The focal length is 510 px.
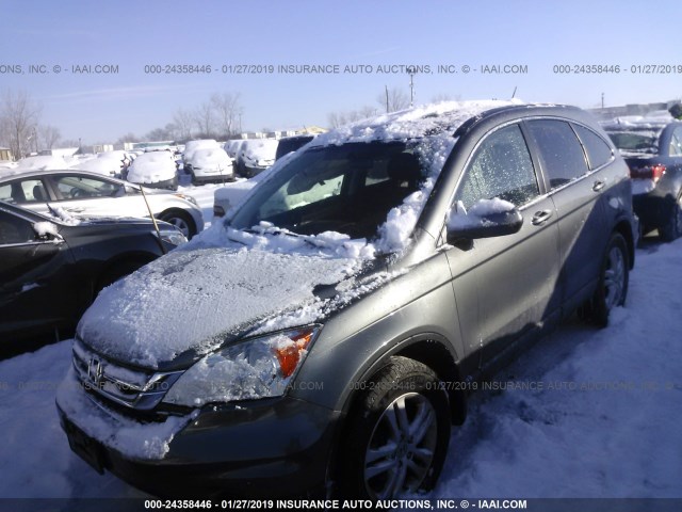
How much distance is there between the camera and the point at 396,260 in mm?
2354

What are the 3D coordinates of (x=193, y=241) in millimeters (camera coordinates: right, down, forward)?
(-943, -92, 3254)

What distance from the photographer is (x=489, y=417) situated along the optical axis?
306cm

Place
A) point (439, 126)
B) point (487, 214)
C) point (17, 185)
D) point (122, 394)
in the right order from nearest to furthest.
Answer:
point (122, 394) → point (487, 214) → point (439, 126) → point (17, 185)

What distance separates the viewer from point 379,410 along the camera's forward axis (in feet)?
7.02

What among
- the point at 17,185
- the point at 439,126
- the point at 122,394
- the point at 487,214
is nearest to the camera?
the point at 122,394

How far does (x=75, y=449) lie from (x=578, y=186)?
3474 millimetres

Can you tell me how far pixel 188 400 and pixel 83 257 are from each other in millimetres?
3099

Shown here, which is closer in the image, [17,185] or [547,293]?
[547,293]

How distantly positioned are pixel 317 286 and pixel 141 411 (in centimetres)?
87

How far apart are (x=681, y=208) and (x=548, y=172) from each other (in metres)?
4.81

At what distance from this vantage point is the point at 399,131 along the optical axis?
124 inches

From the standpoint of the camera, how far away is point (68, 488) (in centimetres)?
265

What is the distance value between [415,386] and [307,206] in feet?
4.64

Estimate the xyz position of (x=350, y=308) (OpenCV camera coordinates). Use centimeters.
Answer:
(4, 22, 211)

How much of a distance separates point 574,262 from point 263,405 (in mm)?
2570

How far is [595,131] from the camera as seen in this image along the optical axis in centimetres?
424

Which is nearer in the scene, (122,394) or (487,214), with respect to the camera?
(122,394)

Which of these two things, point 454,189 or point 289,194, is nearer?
point 454,189

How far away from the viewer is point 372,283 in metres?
2.24

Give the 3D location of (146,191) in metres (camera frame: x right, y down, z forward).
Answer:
(-3.21, -1.06, 8.40)

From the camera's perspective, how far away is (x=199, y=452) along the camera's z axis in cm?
188

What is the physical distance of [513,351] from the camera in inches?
118
